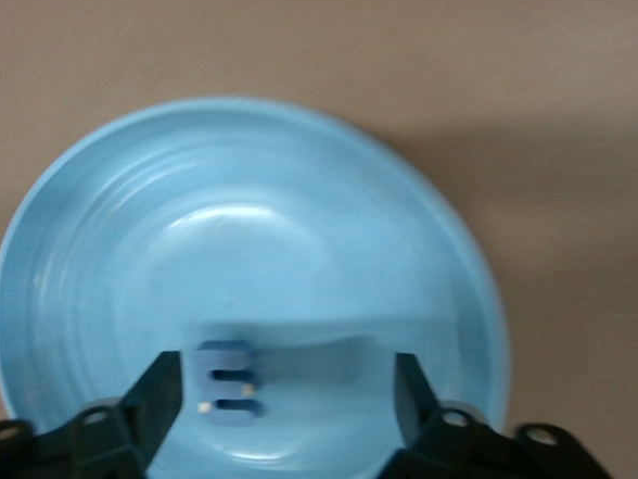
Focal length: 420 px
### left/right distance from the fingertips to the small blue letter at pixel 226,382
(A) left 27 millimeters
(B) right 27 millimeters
A

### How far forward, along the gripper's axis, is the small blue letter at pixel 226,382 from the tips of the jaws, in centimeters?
1.2 centimeters

